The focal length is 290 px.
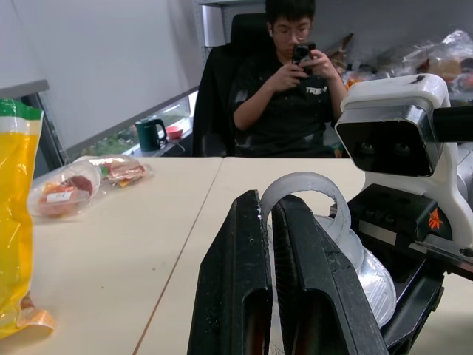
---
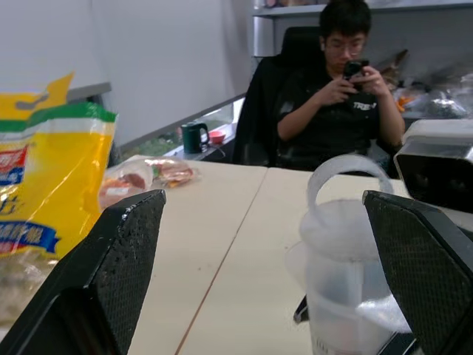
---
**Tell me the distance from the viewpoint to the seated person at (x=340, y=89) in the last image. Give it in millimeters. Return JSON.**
{"result_mm": 1040}

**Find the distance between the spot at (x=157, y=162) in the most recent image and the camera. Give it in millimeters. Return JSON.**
{"result_mm": 650}

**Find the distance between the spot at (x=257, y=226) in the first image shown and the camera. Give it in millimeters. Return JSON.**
{"result_mm": 75}

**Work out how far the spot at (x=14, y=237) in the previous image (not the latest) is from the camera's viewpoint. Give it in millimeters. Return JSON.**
{"result_mm": 300}

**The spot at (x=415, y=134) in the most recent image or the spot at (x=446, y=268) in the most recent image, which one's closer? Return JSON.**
{"result": "spot at (x=446, y=268) in the most recent image"}

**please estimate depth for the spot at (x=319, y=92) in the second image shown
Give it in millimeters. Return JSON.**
{"result_mm": 1086}

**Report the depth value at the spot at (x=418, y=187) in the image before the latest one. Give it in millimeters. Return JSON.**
{"result_mm": 151}

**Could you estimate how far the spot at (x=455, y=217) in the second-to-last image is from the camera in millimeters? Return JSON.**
{"result_mm": 149}

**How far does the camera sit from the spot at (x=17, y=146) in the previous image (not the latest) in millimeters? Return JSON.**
{"result_mm": 316}

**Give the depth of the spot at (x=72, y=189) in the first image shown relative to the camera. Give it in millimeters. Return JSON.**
{"result_mm": 495}

